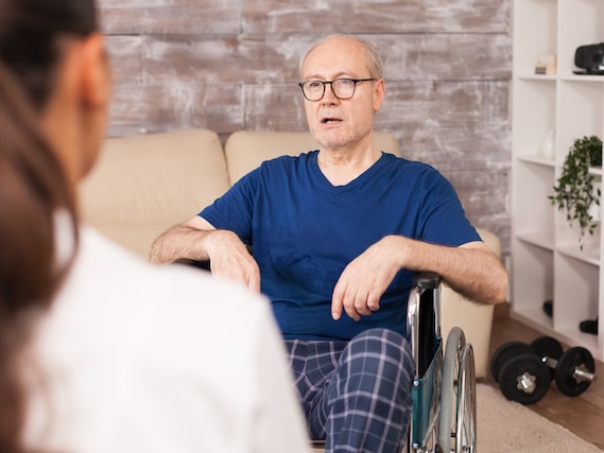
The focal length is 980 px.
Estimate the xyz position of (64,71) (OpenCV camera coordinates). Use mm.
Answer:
(-169, -110, 696)

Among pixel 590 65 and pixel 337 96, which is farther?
pixel 590 65

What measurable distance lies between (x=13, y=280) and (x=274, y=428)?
0.74ft

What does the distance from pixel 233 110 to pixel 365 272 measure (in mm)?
2066

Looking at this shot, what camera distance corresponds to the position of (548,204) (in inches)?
166

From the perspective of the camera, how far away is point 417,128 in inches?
159

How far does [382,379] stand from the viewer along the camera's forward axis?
1657 mm

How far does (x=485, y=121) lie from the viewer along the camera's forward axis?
4.14 m

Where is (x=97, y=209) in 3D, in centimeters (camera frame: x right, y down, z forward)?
(-69, -6, 328)

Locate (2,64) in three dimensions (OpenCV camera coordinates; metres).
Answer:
(-0.20, -0.11, 0.65)

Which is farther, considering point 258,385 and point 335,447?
point 335,447

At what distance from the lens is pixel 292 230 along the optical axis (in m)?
2.21

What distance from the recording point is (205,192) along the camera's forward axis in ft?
11.1

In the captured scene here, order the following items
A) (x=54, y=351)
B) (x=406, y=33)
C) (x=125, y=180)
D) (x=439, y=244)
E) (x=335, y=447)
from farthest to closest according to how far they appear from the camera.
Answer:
(x=406, y=33) → (x=125, y=180) → (x=439, y=244) → (x=335, y=447) → (x=54, y=351)

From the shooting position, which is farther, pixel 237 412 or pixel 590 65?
pixel 590 65

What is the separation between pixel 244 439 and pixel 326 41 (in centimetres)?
178

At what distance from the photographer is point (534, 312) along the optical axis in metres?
4.14

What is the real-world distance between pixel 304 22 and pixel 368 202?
1.79m

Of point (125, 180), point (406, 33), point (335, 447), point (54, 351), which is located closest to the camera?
point (54, 351)

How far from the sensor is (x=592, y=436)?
9.42ft

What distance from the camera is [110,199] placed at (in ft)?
10.9

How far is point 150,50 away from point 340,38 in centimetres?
150

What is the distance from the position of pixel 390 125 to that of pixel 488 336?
110 cm
